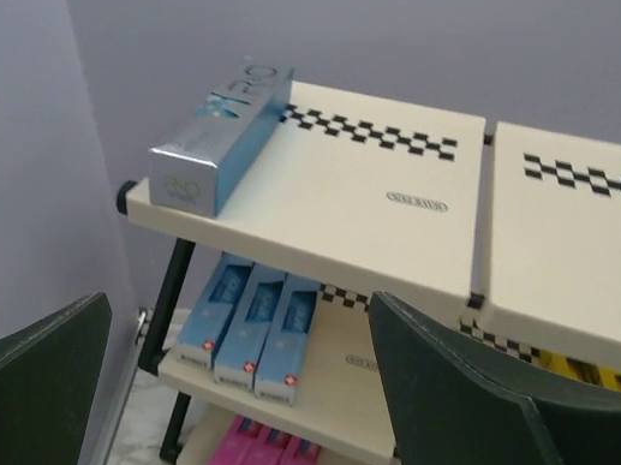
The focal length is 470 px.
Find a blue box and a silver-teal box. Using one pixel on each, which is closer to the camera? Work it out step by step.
Blue box: pixel (236, 363), depth ≈ 42.7 cm
Silver-teal box: pixel (198, 166), depth ≈ 28.7 cm
Comparison: 28.7 < 42.7
Closer to the camera: silver-teal box
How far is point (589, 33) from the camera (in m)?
0.480
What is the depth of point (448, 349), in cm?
9.3
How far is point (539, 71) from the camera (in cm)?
50.9
